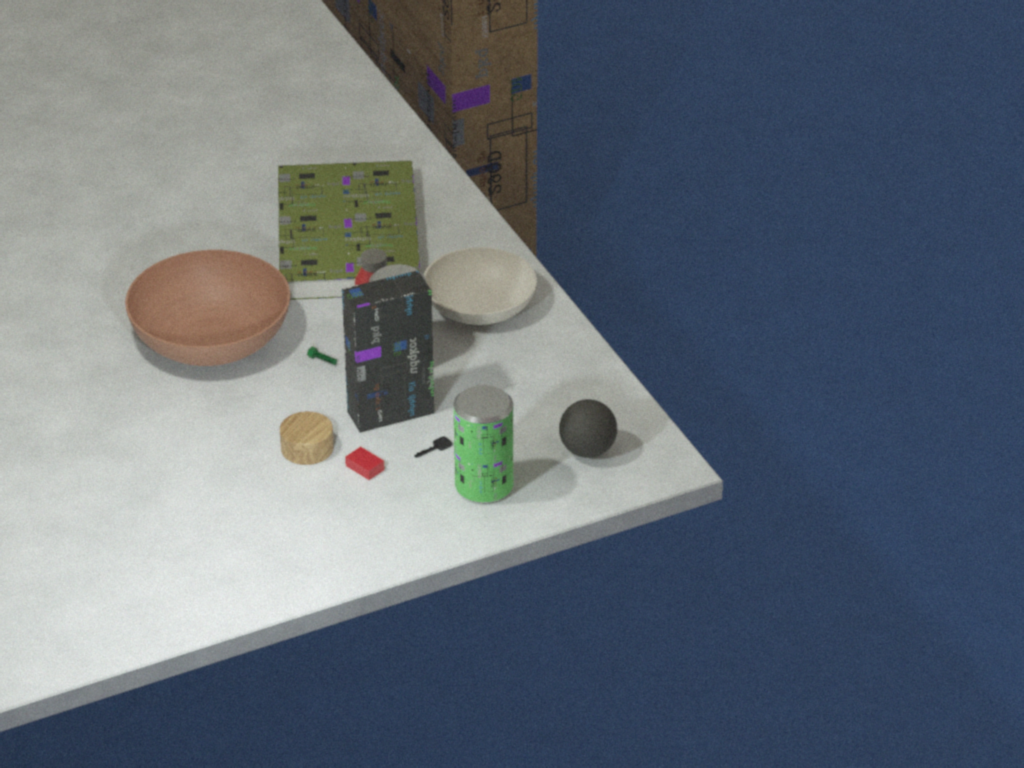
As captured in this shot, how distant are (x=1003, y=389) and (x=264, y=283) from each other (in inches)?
71.31

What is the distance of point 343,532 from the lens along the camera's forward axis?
10.930 feet

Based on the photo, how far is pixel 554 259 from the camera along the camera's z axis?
534.3cm

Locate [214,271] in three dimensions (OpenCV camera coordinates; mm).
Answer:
(-359, -136, 3651)

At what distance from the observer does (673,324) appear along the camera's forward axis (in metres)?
5.193

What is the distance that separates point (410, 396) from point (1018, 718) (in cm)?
138.4

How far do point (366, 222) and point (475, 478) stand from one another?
52.4 centimetres

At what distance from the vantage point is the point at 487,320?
3591 mm

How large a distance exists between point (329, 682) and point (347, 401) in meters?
1.106

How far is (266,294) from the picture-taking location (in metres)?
3.626

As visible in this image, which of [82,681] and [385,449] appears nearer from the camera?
[82,681]

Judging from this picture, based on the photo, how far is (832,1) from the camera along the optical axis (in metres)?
6.030

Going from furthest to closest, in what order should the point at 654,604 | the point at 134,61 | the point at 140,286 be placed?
the point at 654,604 → the point at 134,61 → the point at 140,286

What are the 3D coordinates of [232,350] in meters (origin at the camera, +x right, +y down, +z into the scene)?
(-0.324, -0.039, 3.504)

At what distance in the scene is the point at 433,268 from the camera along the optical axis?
12.017 feet

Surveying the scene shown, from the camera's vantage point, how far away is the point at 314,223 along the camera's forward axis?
12.288ft

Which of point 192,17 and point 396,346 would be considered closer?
point 396,346
